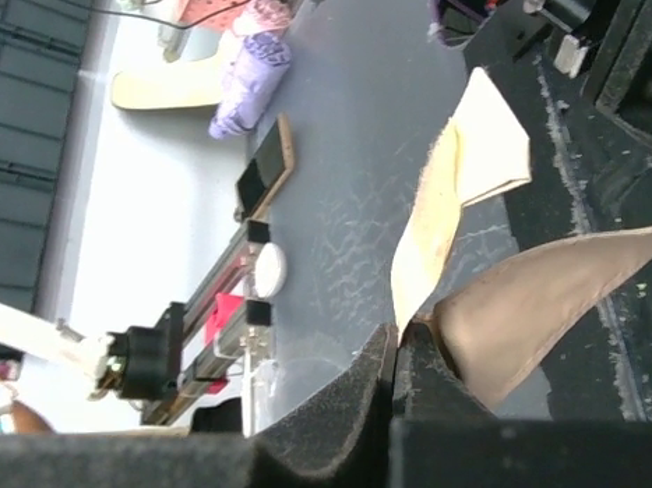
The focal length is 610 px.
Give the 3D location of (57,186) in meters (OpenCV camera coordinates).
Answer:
(-0.894, -0.194, 2.242)

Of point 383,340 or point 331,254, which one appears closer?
point 383,340

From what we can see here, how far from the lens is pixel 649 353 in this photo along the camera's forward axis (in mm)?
260

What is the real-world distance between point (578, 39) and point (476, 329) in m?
0.072

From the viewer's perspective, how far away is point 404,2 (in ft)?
1.831

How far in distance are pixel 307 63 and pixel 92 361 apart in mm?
502

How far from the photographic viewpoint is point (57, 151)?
2280 mm

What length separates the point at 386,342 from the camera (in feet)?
0.403

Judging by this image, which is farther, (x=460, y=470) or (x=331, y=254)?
(x=331, y=254)

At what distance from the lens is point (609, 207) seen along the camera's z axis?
0.298 meters

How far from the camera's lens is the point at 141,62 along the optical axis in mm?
2489

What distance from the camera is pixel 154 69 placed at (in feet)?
8.004

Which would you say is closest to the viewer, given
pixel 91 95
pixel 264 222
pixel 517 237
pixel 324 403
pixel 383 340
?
pixel 324 403

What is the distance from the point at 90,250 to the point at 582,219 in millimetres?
2090

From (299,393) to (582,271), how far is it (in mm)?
493

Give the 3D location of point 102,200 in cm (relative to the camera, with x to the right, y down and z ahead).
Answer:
(-76.5, -15.2, 228.4)

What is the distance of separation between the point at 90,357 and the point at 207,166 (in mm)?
1686

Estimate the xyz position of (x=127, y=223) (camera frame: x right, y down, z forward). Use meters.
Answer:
(-0.683, -0.069, 2.283)

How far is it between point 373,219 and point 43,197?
192.1cm

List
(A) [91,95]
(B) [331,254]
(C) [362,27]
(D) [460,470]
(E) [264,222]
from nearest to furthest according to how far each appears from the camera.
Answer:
(D) [460,470]
(B) [331,254]
(C) [362,27]
(E) [264,222]
(A) [91,95]

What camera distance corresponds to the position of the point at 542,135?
352 mm

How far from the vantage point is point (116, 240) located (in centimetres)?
224.2

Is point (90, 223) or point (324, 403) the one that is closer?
point (324, 403)
